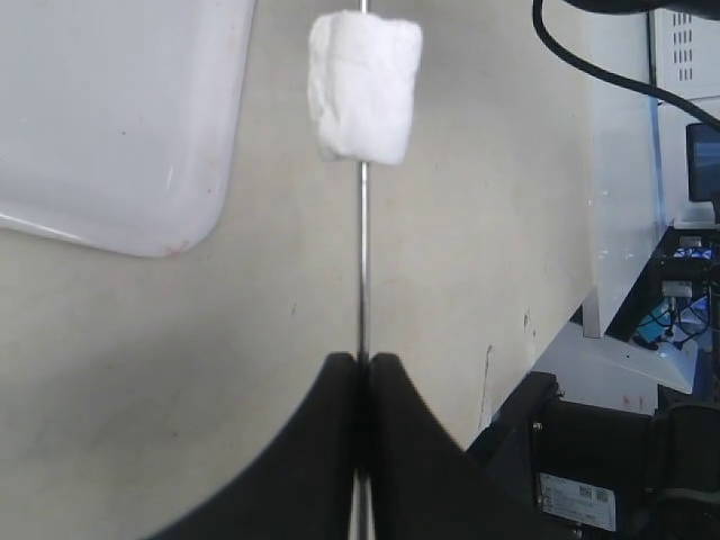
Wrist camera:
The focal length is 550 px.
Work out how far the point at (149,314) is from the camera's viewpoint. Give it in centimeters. 19.9 centimeters
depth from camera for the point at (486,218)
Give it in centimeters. 47.6 centimeters
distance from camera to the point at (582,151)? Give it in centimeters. 77.8 centimeters
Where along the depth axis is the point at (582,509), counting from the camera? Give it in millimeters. 478 millimeters
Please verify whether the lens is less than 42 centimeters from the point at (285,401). Yes
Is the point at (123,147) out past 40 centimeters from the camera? No
